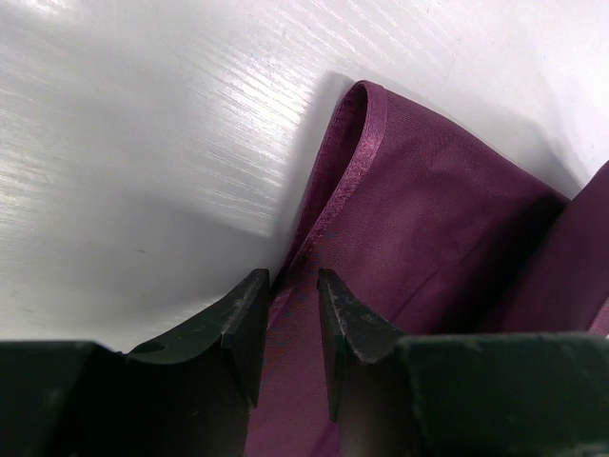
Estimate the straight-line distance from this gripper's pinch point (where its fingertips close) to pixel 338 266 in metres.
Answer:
0.021

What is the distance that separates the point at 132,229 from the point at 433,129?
11.9cm

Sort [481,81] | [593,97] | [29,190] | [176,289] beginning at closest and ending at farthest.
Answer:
[29,190], [176,289], [481,81], [593,97]

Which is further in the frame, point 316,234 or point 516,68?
point 516,68

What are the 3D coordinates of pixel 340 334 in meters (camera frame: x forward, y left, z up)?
(0.081, -0.007, -0.022)

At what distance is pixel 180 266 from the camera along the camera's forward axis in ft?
0.437

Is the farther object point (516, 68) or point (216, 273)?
point (516, 68)

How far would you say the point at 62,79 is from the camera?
9.7 centimetres

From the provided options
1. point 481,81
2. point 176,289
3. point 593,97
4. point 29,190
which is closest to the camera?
point 29,190

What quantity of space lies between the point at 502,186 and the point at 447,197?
0.034 metres

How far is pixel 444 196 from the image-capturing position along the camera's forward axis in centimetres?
17.3

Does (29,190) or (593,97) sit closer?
(29,190)

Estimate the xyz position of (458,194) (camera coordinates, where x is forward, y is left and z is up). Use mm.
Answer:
(175, -71, 18)

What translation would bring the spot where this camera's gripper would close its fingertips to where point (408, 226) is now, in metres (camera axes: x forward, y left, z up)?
(0.021, -0.052, 0.020)

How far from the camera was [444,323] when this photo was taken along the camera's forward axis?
21.2 cm

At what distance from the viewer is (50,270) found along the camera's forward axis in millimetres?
115

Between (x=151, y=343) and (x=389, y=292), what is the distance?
13.1 centimetres

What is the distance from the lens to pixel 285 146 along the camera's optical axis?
13.2cm

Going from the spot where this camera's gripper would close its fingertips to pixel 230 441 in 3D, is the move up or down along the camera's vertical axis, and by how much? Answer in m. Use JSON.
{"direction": "down", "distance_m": 0.030}

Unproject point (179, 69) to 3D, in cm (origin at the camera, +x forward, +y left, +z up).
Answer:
(10.8, 3.7, 4.8)

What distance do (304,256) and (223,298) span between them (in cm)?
4.7

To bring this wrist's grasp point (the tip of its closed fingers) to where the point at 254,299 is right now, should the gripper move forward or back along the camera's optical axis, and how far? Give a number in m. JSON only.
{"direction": "back", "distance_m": 0.039}

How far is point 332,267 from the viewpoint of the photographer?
0.516 ft

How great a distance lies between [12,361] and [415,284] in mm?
179

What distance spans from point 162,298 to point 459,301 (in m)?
0.158

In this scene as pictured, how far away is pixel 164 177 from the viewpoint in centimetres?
11.8

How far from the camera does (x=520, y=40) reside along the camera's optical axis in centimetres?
15.9
